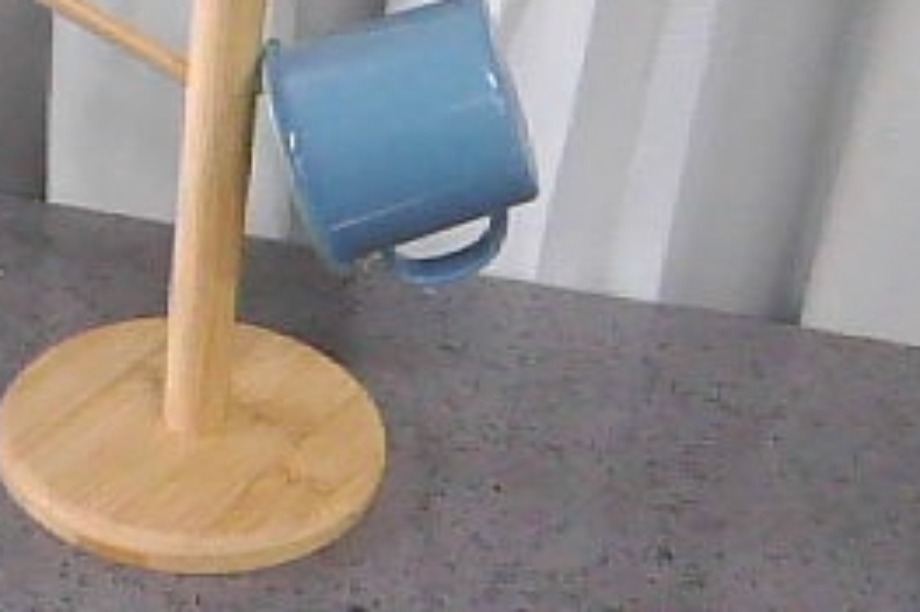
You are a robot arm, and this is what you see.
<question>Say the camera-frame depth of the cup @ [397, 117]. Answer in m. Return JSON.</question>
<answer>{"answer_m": 0.491}</answer>
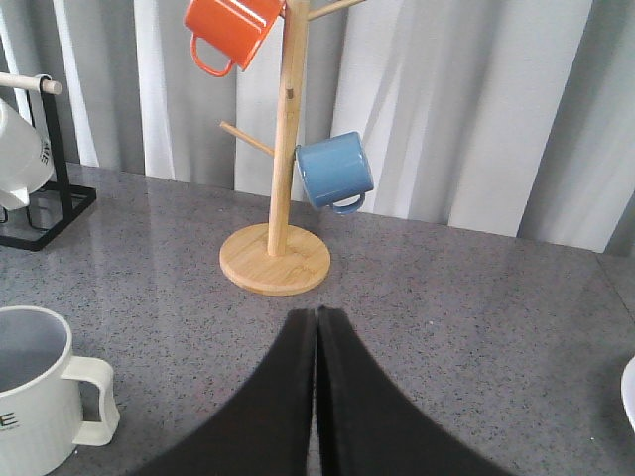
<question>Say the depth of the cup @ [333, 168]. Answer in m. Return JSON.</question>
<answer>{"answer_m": 0.492}</answer>
